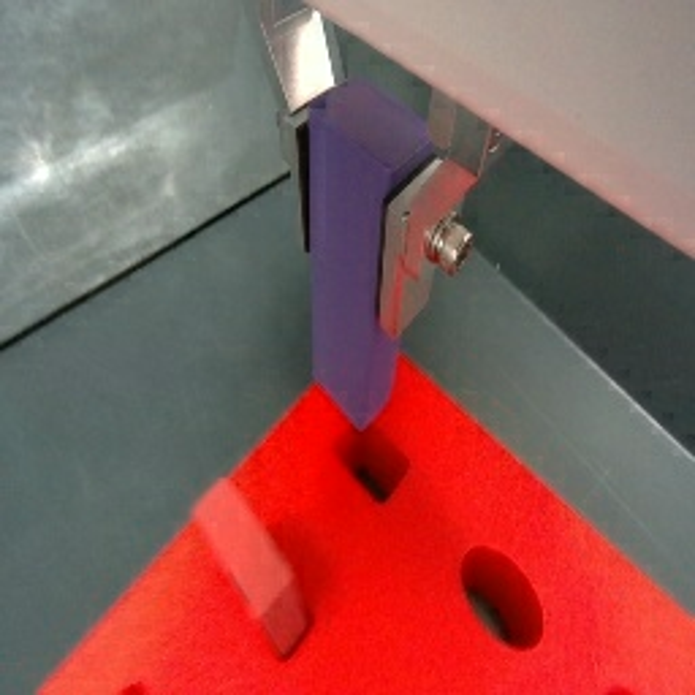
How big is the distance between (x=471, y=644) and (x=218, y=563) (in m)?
0.11

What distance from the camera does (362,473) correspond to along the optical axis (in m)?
0.26

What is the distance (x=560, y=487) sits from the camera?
0.840ft

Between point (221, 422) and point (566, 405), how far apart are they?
0.762 ft

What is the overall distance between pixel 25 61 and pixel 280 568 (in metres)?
0.37

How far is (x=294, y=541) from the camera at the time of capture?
199 millimetres

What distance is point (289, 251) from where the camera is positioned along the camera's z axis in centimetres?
36.4

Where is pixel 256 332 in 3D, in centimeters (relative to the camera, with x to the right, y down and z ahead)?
(-6.3, -0.9, 32.3)

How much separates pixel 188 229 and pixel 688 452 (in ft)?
1.28

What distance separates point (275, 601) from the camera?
5.56 inches

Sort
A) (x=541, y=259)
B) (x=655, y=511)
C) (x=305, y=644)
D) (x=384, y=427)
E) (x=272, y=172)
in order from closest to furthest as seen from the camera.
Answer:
(x=305, y=644), (x=384, y=427), (x=655, y=511), (x=541, y=259), (x=272, y=172)

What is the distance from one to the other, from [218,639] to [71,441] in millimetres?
175

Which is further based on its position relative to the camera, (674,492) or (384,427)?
(674,492)

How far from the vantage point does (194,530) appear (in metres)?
0.20

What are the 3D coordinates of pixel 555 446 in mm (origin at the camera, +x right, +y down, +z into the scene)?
(137, 47, 268)

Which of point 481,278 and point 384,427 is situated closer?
point 384,427

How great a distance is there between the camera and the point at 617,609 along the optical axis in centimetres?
17.9

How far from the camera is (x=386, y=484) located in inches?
9.77

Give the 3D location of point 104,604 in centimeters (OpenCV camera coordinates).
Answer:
(-13.3, 10.9, 23.7)

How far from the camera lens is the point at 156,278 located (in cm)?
35.6

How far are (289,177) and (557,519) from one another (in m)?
0.32

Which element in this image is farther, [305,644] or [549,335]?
[549,335]

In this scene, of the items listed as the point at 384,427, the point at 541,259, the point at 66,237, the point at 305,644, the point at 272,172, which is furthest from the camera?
the point at 272,172
